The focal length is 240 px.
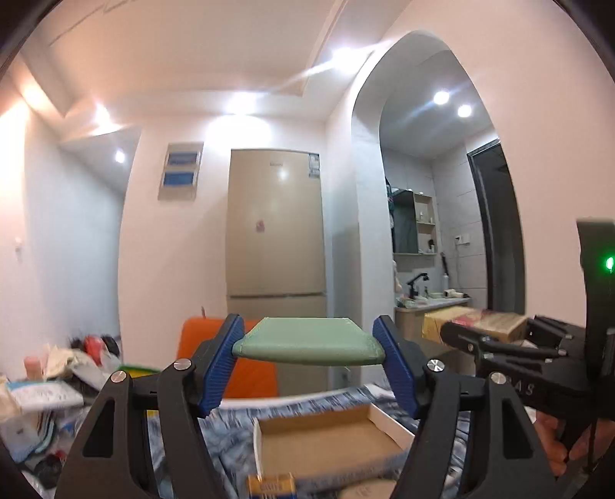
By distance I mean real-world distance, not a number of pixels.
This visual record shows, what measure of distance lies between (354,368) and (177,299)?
4.304ft

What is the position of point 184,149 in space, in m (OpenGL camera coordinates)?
(-0.989, 0.862, -1.587)

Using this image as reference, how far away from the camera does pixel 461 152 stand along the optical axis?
5.945 feet

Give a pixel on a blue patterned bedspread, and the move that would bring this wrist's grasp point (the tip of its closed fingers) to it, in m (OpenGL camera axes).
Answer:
(238, 422), offset (-0.140, -0.311, -0.255)

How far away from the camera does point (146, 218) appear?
1.466m

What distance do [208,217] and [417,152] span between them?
2.153 m

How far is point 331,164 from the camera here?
1.841 metres

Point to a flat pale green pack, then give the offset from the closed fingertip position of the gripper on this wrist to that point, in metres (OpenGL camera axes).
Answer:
(308, 342), offset (0.001, -0.005, 0.025)

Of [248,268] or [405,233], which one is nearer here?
[248,268]

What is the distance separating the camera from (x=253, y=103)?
1636mm

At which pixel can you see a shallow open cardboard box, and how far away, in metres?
(327,441), 0.331 metres

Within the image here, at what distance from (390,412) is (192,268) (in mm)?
1516

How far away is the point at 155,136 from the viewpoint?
153.0 centimetres

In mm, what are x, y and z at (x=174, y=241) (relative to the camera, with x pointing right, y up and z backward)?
(-949, 106, -1513)

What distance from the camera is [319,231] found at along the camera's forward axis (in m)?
1.273

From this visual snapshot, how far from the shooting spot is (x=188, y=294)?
1503mm

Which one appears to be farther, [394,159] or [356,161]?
[394,159]

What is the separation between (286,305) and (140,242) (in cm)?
121.3

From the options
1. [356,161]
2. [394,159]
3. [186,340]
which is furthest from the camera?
[394,159]

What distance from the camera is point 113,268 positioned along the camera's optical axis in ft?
8.288
